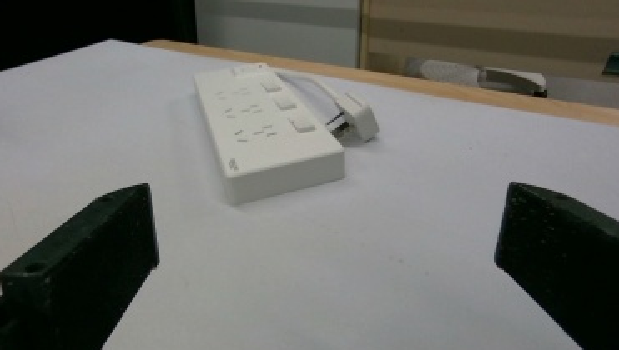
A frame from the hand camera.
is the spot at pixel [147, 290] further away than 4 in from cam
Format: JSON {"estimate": true}
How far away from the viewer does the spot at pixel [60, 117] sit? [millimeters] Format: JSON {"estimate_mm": 375}
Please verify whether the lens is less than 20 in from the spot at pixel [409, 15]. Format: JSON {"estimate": false}
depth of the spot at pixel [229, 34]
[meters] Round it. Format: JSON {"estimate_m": 1.88}
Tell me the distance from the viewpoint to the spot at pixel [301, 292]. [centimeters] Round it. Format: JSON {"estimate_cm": 19}
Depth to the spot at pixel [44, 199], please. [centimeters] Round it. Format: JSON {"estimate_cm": 26}
